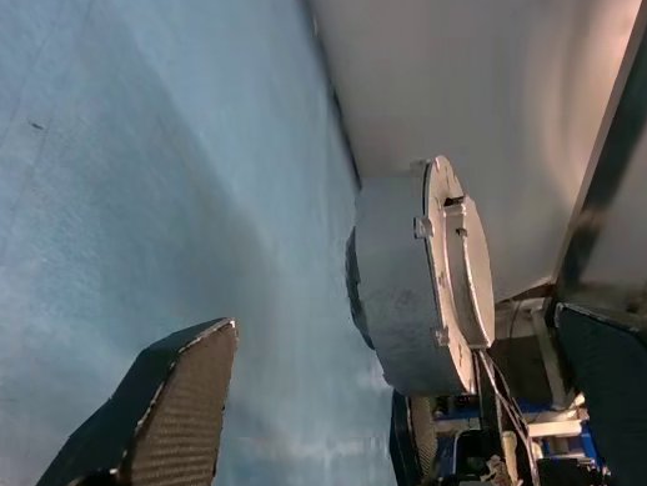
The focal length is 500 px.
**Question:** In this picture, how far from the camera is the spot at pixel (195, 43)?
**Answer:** around 9.9 inches

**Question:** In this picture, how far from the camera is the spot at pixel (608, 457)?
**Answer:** around 3.3 inches

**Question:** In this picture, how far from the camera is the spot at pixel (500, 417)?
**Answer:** around 7.2 inches

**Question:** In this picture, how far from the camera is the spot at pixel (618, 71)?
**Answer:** around 20.9 inches

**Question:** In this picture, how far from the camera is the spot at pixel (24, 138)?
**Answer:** around 5.0 inches

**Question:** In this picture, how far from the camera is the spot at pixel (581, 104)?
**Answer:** around 23.0 inches

